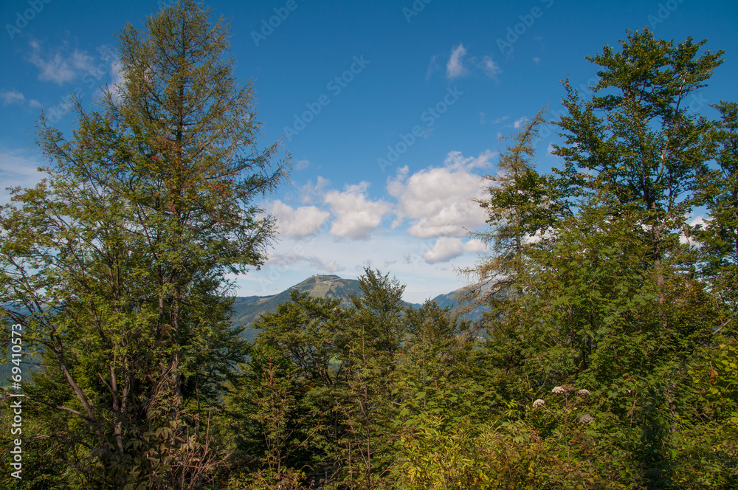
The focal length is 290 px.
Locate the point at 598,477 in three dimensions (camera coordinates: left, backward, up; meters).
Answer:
(-1.87, -2.34, -1.89)

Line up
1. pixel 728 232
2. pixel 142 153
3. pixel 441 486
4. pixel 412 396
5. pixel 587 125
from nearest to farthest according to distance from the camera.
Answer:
1. pixel 441 486
2. pixel 412 396
3. pixel 142 153
4. pixel 587 125
5. pixel 728 232

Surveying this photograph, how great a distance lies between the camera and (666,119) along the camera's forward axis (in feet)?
38.0

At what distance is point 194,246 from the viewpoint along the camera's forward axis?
269 inches

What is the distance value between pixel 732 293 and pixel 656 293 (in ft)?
22.6

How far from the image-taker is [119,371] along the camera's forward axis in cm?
676

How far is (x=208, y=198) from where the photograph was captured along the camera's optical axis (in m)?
7.48

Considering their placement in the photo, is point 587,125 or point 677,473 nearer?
point 677,473

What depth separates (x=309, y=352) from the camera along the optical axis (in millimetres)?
18344

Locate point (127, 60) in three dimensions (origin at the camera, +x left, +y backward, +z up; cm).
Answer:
(686, -816, 525)

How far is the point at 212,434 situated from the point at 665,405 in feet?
30.1

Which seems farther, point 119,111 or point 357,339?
point 357,339

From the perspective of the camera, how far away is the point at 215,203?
7449 millimetres

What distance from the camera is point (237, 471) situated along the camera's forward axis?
923 centimetres

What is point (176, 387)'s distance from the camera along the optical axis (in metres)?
7.41

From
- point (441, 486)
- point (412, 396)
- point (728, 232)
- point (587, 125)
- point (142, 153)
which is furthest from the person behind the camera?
point (728, 232)

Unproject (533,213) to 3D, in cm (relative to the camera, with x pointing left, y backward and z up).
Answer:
(-705, -1227, 134)

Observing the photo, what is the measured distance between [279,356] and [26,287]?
12.9m

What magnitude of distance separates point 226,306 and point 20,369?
6.76m

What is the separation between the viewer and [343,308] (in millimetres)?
22672

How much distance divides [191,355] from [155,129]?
6092mm

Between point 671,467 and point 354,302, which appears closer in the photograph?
point 671,467

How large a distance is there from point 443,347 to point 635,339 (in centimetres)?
1056
